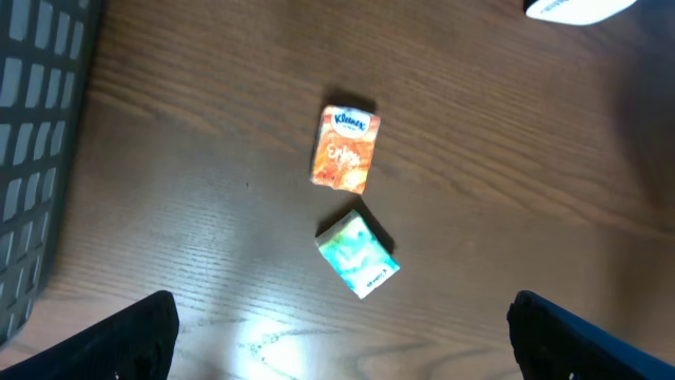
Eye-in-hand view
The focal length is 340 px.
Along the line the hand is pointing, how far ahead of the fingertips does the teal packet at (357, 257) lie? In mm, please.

200 mm

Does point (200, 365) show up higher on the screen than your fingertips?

no

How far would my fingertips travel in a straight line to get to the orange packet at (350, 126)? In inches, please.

9.2 in

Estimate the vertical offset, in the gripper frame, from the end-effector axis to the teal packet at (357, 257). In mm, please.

down 132 mm

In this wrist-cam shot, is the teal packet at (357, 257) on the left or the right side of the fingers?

right

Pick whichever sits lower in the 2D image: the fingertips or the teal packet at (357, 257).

the fingertips

